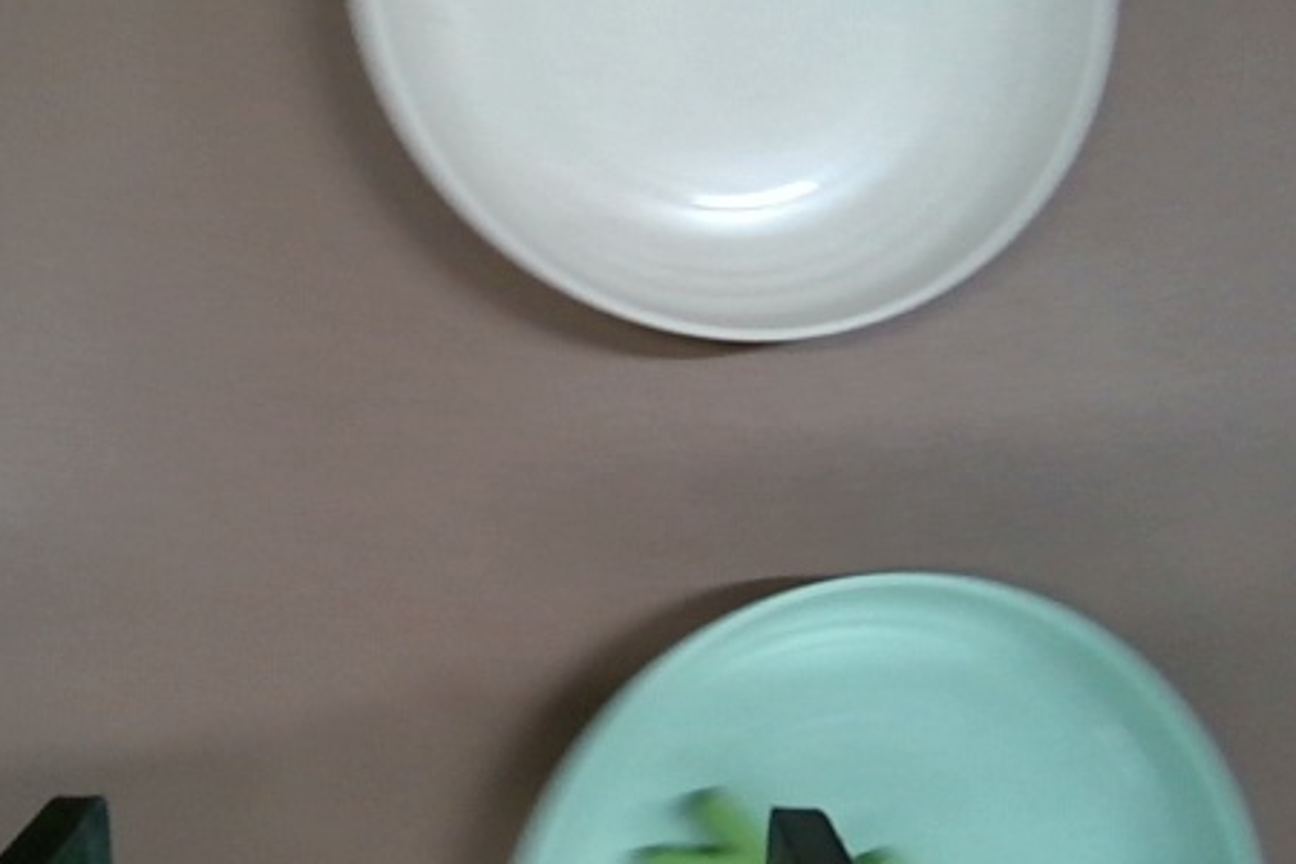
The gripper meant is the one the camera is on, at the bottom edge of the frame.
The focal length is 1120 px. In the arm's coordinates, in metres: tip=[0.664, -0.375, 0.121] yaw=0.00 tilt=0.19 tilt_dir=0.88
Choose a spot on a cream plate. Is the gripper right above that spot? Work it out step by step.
Cream plate: at (735, 21)
Where the gripper would land: (414, 710)
Gap right in the picture ≈ 0.089 m
Gap up in the picture ≈ 0.181 m
Picture right, in the arm's axes = (cos(yaw), sin(yaw)) = (cos(0.00), sin(0.00)) = (1.000, 0.000)
Picture up, in the arm's axes = (-sin(yaw), cos(yaw)) = (0.000, 1.000)
Move = gap right · picture right + gap up · picture up = 0.089 · (1.000, 0.000) + 0.181 · (0.000, 1.000) = (0.089, 0.181) m
New position = tip + move = (0.664, -0.375) + (0.089, 0.181) = (0.753, -0.194) m
Length of the move = √(0.089² + 0.181²) = 0.202 m
Lined up (within 0.02 m)? 0.202 ≥ 0.02, so no
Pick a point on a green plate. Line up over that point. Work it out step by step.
Green plate: at (1041, 813)
Where the gripper would land: (414, 710)
Gap right in the picture ≈ 0.167 m
Gap up in the picture ≈ -0.034 m
Picture right, in the arm's axes = (cos(yaw), sin(yaw)) = (cos(0.00), sin(0.00)) = (1.000, 0.000)
Picture up, in the arm's axes = (-sin(yaw), cos(yaw)) = (0.000, 1.000)
Move = gap right · picture right + gap up · picture up = 0.167 · (1.000, 0.000) + (-0.034) · (0.000, 1.000) = (0.167, -0.034) m
New position = tip + move = (0.664, -0.375) + (0.167, -0.034) = (0.831, -0.409) m
Length of the move = √(0.167² + (-0.034)²) = 0.170 m
Lined up before the move (within 0.02 m)? 0.170 ≥ 0.02, so no
